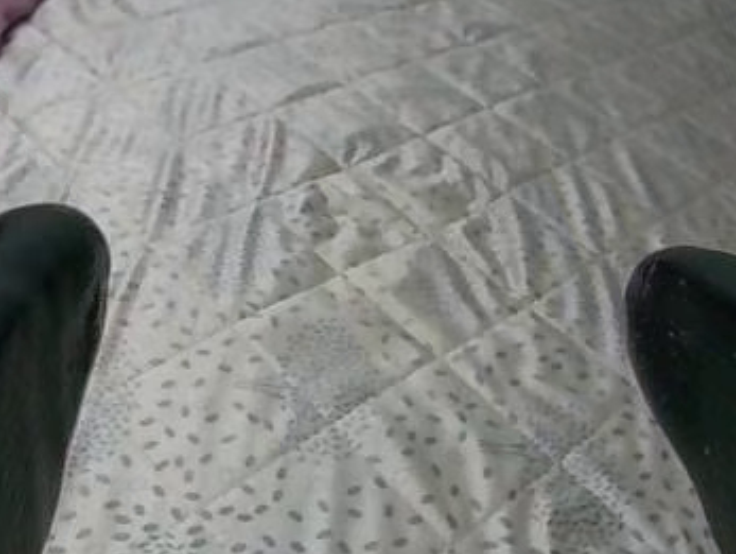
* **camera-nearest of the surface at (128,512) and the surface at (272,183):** the surface at (128,512)
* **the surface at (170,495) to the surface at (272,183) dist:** 278 mm
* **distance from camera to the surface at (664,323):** 95 mm
